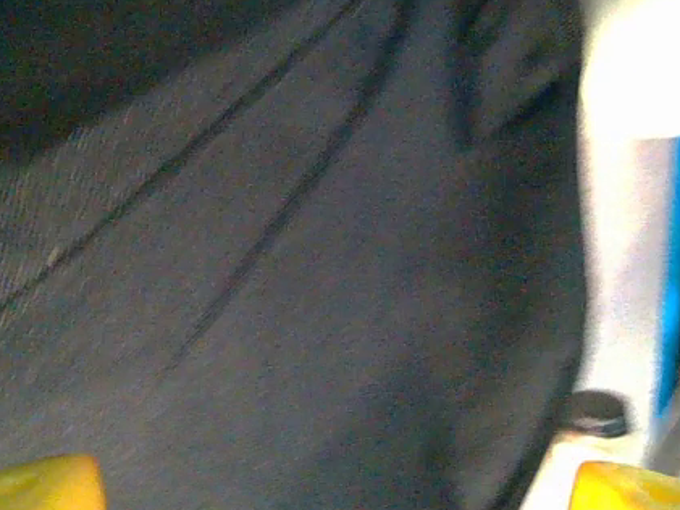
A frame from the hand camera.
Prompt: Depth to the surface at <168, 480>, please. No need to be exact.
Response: 6 inches.

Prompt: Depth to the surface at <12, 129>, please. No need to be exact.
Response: 4 inches.

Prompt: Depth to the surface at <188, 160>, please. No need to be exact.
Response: 5 inches.

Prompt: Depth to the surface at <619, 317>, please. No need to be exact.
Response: 20 inches.

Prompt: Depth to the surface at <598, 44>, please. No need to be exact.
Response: 16 inches.

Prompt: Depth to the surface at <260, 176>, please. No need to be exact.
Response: 6 inches.

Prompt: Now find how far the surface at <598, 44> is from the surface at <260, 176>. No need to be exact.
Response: 13 inches.

